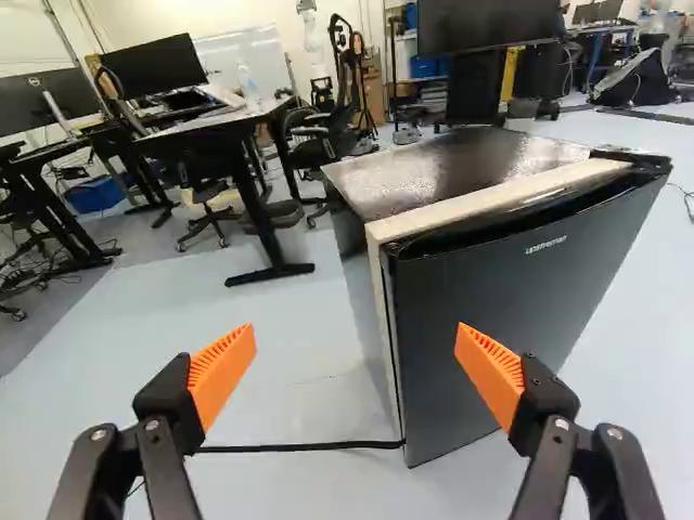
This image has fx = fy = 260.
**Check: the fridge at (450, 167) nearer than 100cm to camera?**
Yes.

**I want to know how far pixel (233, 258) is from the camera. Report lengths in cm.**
184cm.

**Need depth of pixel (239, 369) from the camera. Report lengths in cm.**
It's roughly 16cm from the lens.

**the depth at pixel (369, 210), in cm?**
Around 39cm.

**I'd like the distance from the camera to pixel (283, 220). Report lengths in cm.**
Around 144cm.

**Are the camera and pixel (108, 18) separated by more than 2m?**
Yes.

